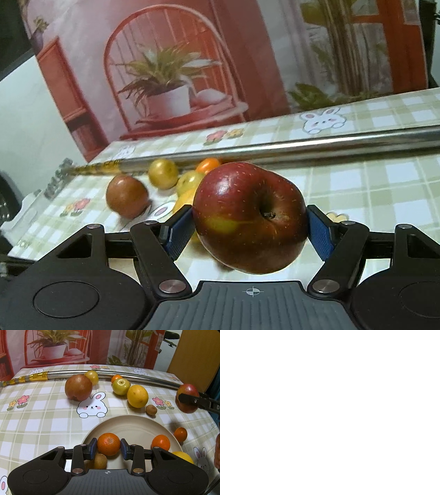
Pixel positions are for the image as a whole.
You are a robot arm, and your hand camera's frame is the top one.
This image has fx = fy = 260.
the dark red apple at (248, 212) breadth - 5.8 cm
